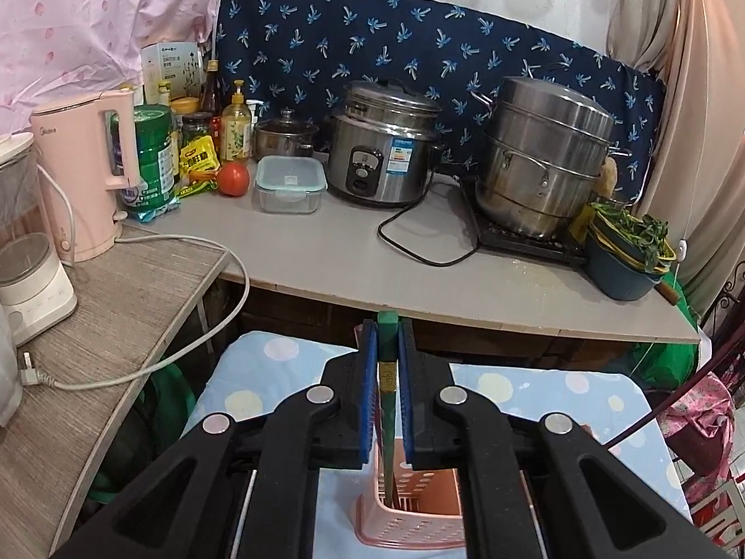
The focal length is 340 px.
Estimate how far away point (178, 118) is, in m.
0.704
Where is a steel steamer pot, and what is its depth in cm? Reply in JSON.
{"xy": [540, 164], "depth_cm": 60.0}
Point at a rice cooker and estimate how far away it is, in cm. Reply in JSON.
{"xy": [384, 144], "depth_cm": 68.7}
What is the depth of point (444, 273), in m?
0.604
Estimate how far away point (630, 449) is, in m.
0.330
